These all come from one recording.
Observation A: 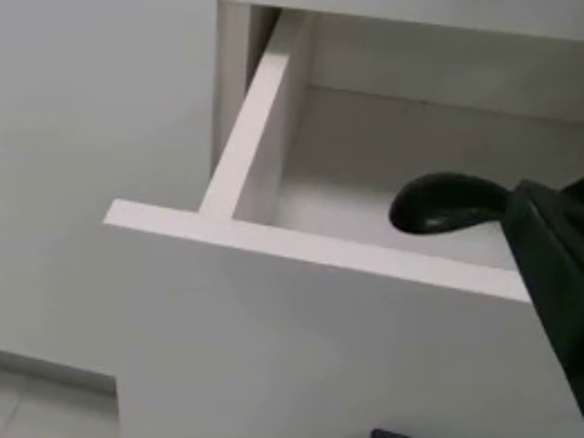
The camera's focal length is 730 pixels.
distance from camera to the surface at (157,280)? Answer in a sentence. From the lens, the surface at (157,280) is about 32.9 cm away.
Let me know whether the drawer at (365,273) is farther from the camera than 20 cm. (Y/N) Y
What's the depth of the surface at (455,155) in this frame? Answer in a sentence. The camera sees the surface at (455,155) at a depth of 66.5 cm.
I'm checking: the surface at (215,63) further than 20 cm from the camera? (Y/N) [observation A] Y
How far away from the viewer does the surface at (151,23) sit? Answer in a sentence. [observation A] The z-distance from the camera to the surface at (151,23) is 49.8 cm.
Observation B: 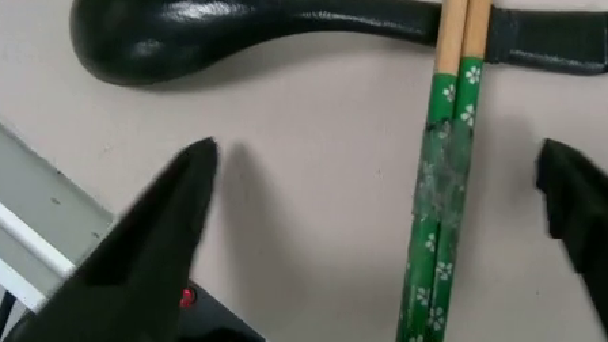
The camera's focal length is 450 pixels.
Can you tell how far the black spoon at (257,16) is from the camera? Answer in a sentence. The black spoon at (257,16) has a depth from the camera of 12.0 cm.
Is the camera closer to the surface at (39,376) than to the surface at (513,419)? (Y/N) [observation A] N
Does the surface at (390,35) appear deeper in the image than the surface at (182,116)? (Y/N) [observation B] N
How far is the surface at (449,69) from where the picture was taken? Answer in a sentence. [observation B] The camera sees the surface at (449,69) at a depth of 11.3 cm.
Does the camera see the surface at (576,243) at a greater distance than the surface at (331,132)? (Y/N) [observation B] N
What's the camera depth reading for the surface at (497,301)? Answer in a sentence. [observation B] The surface at (497,301) has a depth from the camera of 12.9 cm.
